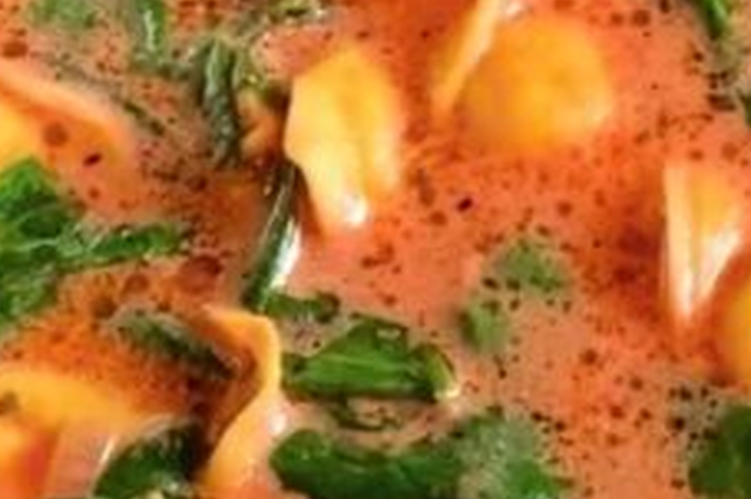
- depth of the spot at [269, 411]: 0.616 m.
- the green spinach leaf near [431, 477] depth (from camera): 0.614 m.
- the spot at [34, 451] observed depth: 0.617 m.
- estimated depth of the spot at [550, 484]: 0.615 m.
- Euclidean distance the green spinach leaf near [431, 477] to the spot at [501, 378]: 0.018 m.
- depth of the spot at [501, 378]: 0.625 m.
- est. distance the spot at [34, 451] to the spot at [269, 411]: 0.031 m.
